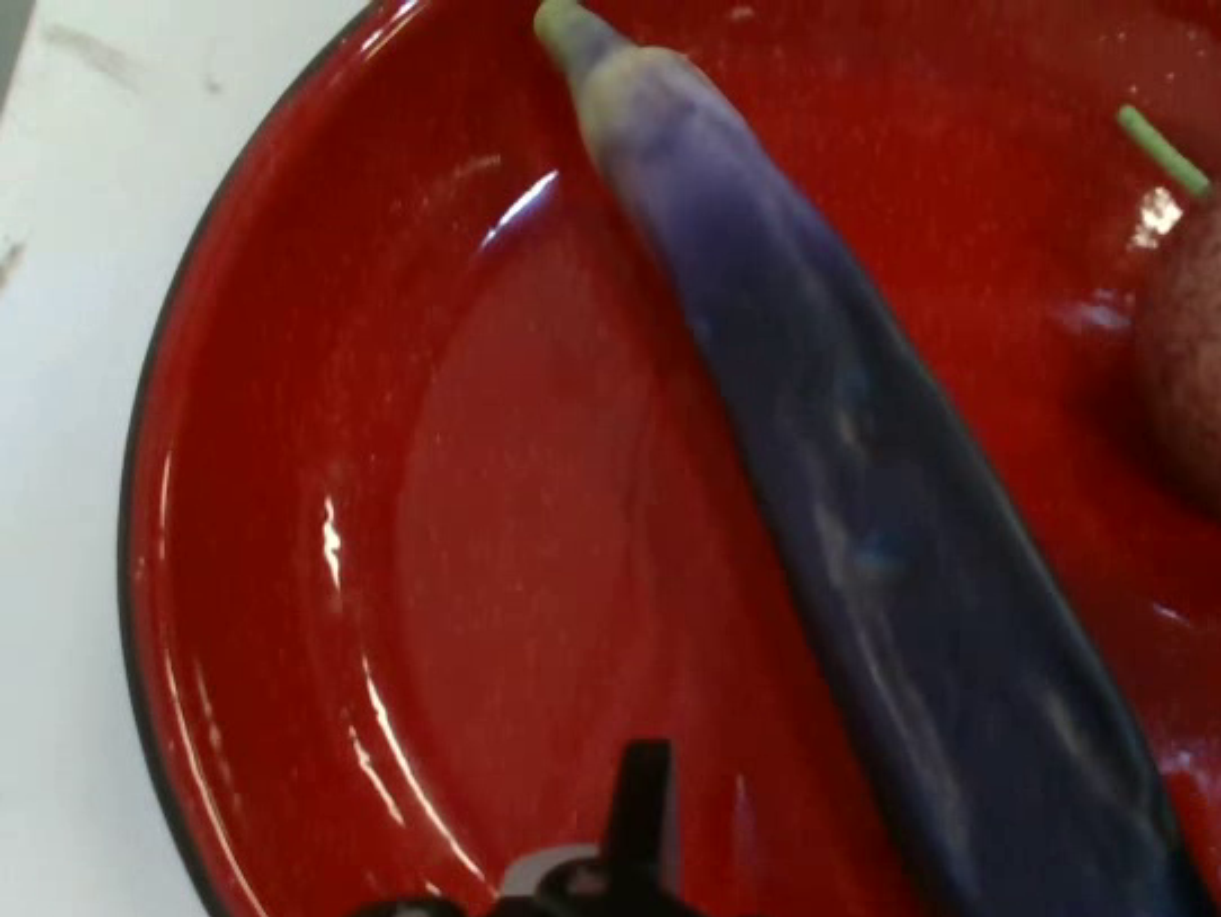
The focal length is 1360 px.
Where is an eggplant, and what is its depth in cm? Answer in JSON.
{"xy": [999, 742], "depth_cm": 19.5}
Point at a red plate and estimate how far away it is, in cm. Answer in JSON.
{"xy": [442, 541], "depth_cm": 25.2}
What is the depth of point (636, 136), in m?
0.23
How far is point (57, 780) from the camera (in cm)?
24.9
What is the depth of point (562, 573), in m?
0.25
